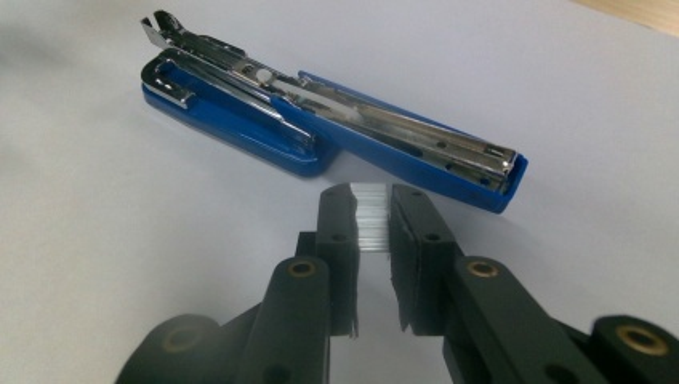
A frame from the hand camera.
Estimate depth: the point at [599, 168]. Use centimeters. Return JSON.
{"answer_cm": 17.5}
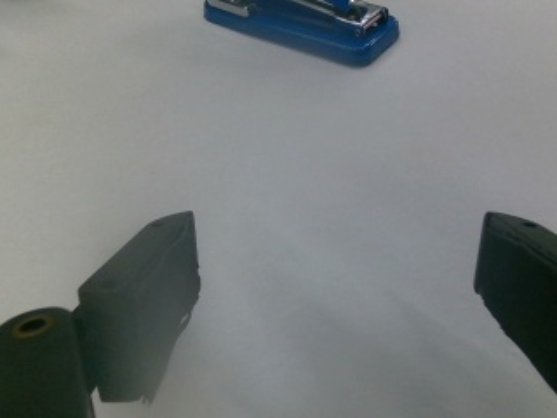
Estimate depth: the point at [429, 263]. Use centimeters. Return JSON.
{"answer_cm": 13.8}
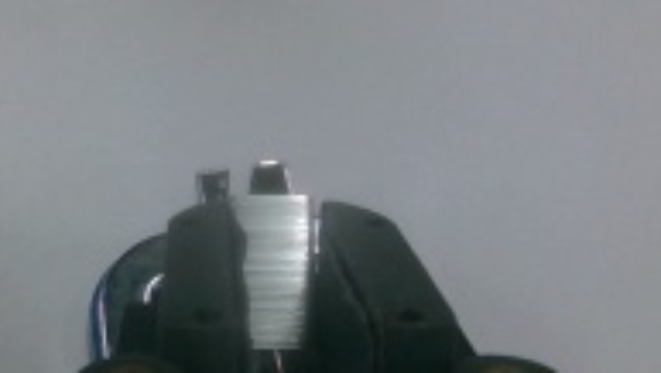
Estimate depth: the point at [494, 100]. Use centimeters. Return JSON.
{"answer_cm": 19.2}
